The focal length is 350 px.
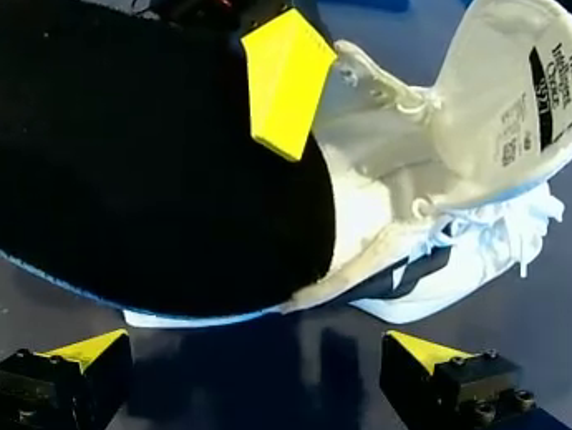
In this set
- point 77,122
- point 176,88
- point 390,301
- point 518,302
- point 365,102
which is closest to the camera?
point 77,122

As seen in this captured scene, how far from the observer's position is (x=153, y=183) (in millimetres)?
71

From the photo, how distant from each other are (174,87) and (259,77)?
2.5 centimetres

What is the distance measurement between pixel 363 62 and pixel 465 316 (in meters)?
0.179

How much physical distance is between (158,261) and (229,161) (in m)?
0.033

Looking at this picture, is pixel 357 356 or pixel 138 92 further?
pixel 357 356

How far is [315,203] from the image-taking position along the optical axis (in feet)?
0.387

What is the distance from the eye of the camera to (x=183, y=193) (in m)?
0.077

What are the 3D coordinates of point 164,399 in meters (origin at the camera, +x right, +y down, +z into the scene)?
(-0.065, 0.103, 0.167)

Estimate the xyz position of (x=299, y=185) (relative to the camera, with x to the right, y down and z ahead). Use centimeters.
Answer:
(0.4, -1.0, 11.2)

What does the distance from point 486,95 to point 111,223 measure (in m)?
0.130

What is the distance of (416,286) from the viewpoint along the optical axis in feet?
0.538

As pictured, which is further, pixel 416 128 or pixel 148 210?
pixel 416 128

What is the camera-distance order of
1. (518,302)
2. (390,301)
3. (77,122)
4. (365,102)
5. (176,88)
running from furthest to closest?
1. (518,302)
2. (390,301)
3. (365,102)
4. (176,88)
5. (77,122)

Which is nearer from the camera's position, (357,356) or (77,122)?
(77,122)

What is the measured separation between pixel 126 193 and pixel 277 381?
15.2cm

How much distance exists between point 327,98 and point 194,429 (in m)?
0.181

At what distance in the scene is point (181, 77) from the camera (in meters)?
0.081

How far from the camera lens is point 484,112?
0.377 ft

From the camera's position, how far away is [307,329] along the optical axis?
193mm

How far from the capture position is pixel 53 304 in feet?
0.574

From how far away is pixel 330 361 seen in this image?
0.617 ft

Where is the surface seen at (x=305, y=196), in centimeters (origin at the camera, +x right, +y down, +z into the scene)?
(0.6, -0.6, 11.4)
